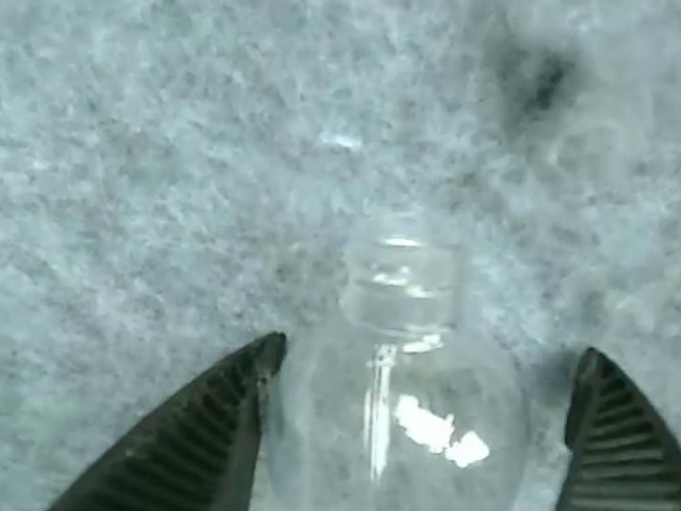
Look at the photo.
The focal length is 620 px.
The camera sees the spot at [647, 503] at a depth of 8.4 cm.
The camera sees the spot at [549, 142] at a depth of 10.4 cm.
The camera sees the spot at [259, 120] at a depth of 10.3 cm.
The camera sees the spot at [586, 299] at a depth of 11.4 cm.
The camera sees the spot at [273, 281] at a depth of 11.3 cm.
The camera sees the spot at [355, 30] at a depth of 9.9 cm.
